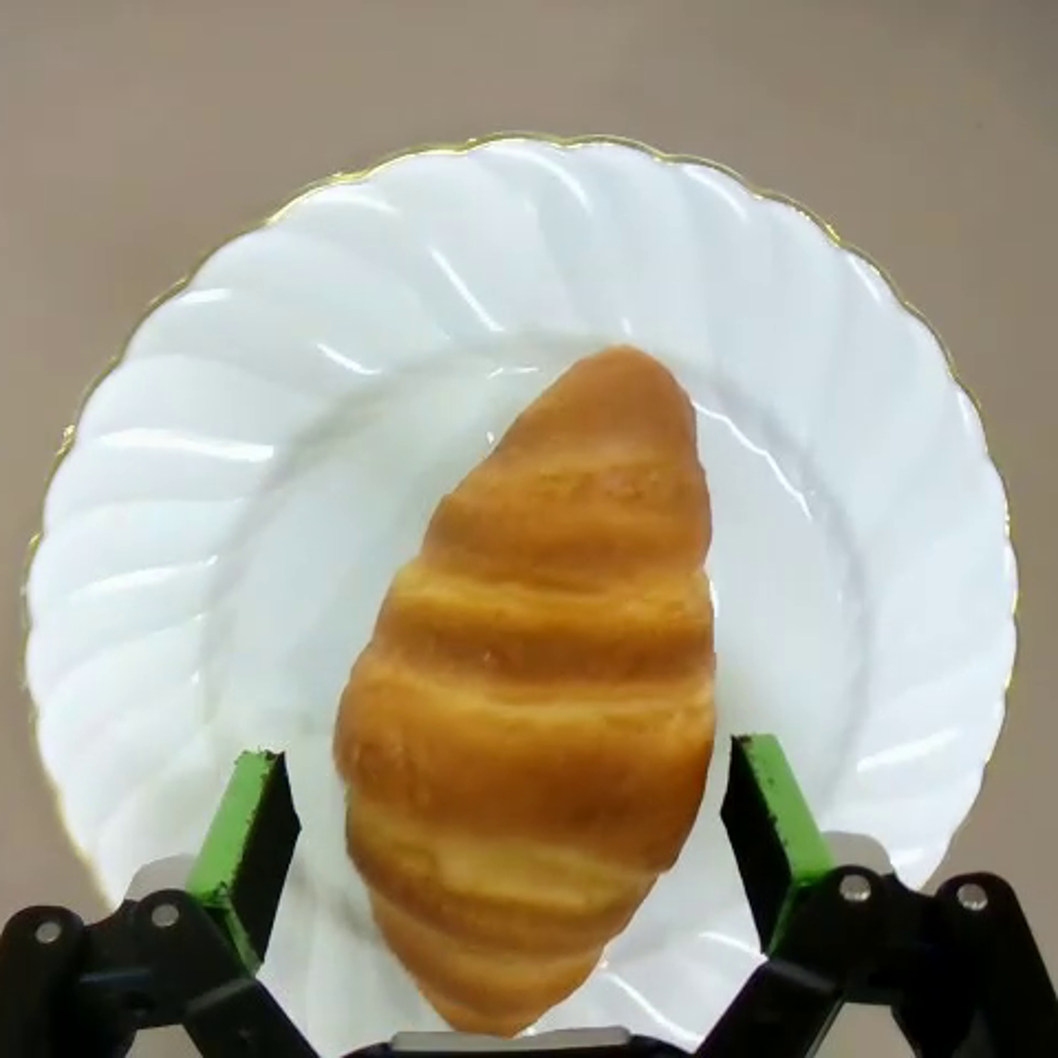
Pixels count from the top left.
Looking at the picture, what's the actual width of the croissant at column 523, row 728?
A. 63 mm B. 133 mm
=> A.
